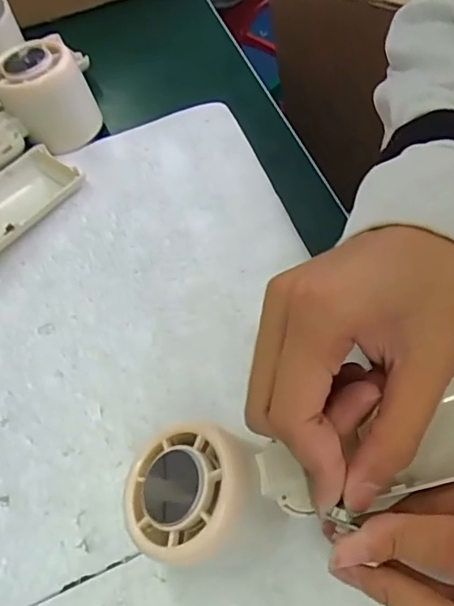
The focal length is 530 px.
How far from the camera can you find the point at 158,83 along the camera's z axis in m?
0.452

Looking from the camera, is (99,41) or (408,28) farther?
(99,41)

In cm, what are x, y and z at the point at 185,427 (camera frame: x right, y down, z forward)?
(-1.6, 5.4, 23.1)

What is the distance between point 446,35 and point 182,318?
8.73 inches

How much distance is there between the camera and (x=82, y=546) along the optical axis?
10.68 inches

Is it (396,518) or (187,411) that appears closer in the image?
(396,518)

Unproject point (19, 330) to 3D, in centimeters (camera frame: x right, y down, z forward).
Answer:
(-11.8, 1.7, 33.1)

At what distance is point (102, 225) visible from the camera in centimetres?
35.9

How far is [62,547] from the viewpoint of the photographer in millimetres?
272

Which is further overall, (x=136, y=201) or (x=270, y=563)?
(x=136, y=201)

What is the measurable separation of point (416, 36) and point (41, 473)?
0.319 metres

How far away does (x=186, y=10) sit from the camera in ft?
1.572

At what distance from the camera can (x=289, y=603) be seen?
24.2 cm

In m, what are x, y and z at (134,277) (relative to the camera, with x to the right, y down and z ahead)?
(-0.054, -0.016, 0.339)

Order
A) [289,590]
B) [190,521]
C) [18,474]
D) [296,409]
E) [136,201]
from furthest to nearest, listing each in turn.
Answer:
1. [136,201]
2. [18,474]
3. [289,590]
4. [190,521]
5. [296,409]

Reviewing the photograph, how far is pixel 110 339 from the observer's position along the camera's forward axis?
1.052ft

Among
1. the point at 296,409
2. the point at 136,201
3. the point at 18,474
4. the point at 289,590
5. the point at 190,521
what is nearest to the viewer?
the point at 296,409

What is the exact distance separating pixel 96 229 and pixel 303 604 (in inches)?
9.87

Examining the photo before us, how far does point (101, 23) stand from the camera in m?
0.475

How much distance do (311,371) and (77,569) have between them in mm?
170

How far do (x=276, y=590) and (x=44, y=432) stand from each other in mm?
147

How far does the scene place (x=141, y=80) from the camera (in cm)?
44.9

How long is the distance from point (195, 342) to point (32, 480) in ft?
0.359
